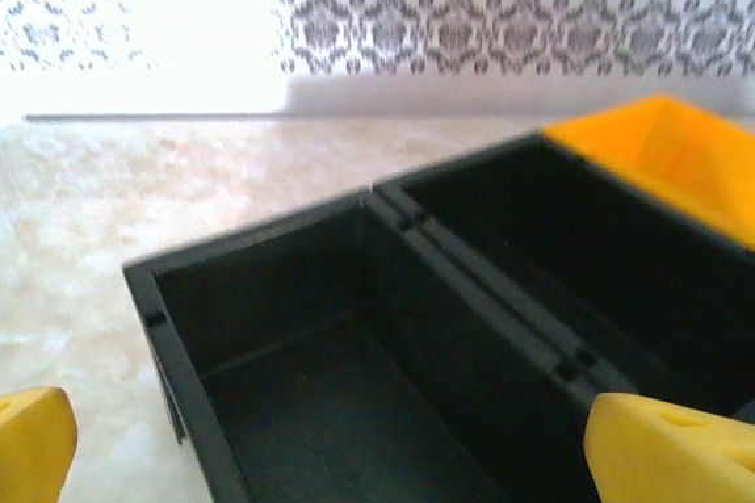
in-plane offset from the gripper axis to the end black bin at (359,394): Right: 1.4 centimetres, down: 11.2 centimetres.
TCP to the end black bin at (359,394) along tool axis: 12.2 centimetres.
